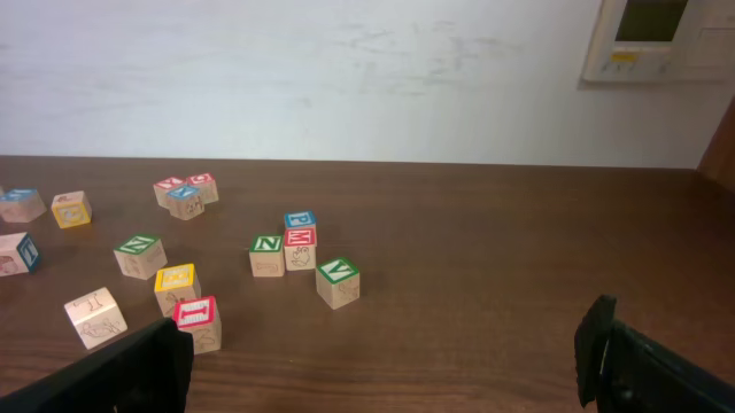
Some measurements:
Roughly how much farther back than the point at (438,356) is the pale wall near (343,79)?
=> About 271 millimetres.
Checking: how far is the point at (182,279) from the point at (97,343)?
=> About 78 millimetres.
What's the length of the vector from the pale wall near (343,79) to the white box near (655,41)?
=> About 453 millimetres.
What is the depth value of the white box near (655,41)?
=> About 531 millimetres.
